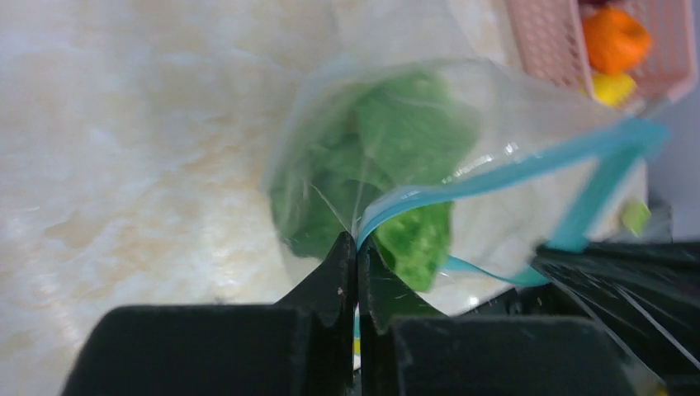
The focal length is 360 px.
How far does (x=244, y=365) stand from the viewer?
3.1cm

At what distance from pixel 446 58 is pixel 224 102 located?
24.7 cm

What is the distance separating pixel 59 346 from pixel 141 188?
14.5cm

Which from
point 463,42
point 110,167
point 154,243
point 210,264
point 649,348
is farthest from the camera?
point 463,42

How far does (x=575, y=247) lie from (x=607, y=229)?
0.514 meters

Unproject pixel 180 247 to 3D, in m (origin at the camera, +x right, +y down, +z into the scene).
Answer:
(-0.157, 0.044, 0.317)

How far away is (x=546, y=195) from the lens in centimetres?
50.4

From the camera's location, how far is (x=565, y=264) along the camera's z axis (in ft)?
0.557

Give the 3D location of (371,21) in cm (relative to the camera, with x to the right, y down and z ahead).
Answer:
(1.6, -17.9, 36.1)

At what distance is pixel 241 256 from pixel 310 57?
0.661ft

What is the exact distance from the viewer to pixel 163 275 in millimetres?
315

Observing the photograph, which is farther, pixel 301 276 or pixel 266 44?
pixel 301 276

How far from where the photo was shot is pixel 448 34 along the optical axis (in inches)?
15.77

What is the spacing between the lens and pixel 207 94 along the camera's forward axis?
30.8cm

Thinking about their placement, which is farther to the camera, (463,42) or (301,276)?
(463,42)

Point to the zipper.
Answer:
(512, 167)

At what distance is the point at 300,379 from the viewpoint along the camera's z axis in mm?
31

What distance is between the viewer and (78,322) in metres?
0.293
